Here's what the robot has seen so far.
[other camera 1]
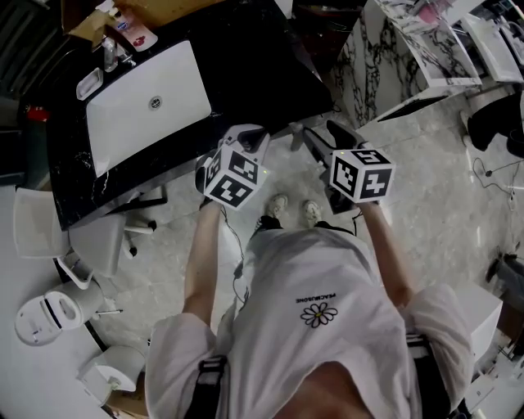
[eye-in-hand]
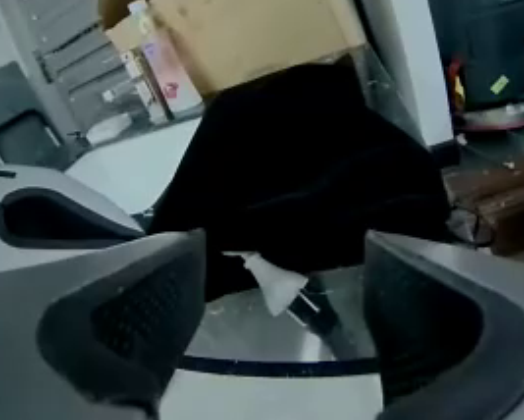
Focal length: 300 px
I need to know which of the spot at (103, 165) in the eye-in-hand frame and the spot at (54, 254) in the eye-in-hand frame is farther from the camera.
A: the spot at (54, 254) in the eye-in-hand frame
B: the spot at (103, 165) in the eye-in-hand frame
B
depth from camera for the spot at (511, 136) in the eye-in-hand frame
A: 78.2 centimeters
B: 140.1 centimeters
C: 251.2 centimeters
A
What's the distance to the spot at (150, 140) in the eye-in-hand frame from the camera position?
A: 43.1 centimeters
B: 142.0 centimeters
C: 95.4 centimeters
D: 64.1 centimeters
D
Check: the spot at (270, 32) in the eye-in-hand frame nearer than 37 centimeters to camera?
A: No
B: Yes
A
